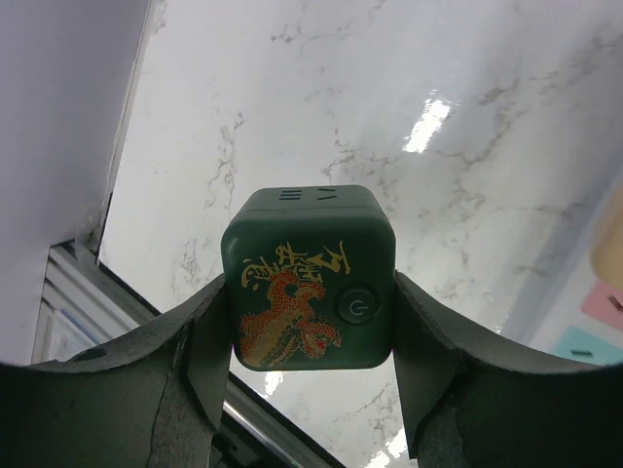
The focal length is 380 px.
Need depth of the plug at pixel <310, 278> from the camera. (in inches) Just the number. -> 4.6
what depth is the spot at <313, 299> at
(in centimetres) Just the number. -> 11.9
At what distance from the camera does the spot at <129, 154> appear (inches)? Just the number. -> 11.9
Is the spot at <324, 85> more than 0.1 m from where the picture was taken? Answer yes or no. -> yes
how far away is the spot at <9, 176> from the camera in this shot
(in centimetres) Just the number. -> 30.3
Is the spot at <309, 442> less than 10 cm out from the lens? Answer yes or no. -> no
